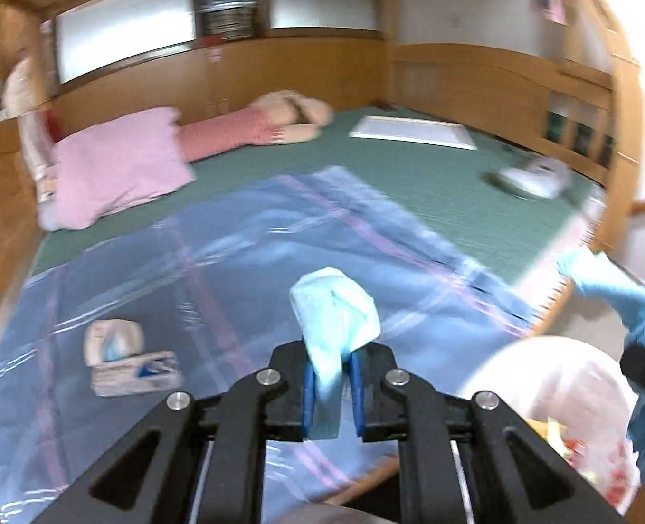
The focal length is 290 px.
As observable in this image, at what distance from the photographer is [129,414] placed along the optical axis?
0.284 m

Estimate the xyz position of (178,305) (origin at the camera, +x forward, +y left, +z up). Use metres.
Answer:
(0.440, 0.239, -0.074)

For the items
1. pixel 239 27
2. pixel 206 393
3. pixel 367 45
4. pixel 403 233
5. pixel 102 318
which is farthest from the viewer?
pixel 367 45

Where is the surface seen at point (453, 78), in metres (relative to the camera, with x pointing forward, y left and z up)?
(1.171, -0.672, 0.939)

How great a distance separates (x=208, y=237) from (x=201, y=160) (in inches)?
23.19

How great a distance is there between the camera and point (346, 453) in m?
0.258

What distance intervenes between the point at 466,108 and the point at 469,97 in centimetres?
6.6

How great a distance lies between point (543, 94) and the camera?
2.614 feet

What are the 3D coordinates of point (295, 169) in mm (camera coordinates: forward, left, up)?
(854, 84, 280)

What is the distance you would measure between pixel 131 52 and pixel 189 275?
4.257 feet

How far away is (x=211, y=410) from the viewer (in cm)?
7.0

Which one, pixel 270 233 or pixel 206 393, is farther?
pixel 270 233

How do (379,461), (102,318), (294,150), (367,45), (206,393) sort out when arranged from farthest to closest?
(367,45) → (294,150) → (102,318) → (206,393) → (379,461)

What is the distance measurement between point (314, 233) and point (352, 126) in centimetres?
90.3

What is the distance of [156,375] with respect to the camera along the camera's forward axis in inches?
12.43

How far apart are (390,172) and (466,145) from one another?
0.475 m

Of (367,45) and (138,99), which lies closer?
(138,99)

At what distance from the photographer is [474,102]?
1.139 meters

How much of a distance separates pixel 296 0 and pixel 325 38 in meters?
0.291

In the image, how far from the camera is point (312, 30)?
1.239 meters

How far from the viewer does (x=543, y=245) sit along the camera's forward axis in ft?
1.675

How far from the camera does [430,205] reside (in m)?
0.649

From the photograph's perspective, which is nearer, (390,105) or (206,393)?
(206,393)
